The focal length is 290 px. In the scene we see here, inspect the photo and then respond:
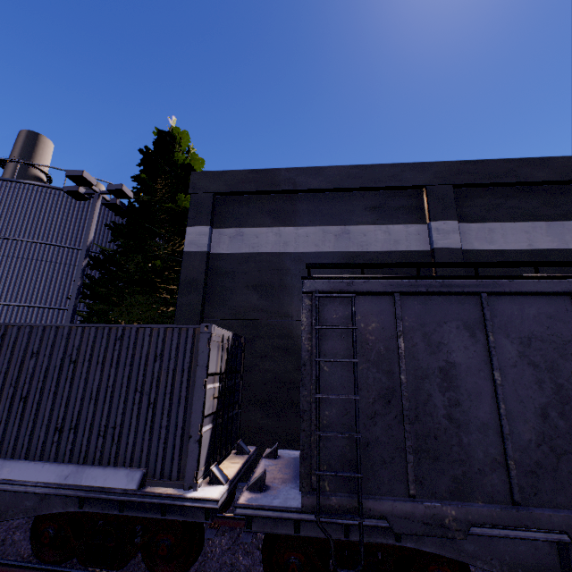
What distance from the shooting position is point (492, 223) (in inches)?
399

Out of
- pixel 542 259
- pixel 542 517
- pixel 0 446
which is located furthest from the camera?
pixel 542 259

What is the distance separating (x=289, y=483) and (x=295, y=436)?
4.24 m

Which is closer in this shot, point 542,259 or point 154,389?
point 154,389

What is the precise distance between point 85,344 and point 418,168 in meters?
11.6

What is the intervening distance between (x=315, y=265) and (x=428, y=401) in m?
2.84

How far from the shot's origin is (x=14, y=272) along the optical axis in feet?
43.5

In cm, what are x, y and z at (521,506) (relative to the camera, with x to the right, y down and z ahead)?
(314, 294, 381)

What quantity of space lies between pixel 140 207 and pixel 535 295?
45.6 ft

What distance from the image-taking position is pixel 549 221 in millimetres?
9961

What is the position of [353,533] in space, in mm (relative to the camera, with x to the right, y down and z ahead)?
(955, 3497, 4047)

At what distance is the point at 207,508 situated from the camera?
14.4ft

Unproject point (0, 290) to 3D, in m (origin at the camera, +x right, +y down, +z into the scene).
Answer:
(-12.89, 0.18, 12.91)

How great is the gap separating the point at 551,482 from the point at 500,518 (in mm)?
871

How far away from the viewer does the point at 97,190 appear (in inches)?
437

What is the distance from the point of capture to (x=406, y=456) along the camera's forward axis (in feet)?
13.4

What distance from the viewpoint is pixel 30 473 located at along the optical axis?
479 cm

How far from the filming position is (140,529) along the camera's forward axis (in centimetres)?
499

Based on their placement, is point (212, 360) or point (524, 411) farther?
point (212, 360)

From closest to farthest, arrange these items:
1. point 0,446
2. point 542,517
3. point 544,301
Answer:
point 542,517, point 544,301, point 0,446

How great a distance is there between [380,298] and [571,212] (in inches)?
405

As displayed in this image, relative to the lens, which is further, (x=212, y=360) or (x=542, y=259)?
(x=542, y=259)

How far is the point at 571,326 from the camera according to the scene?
171 inches
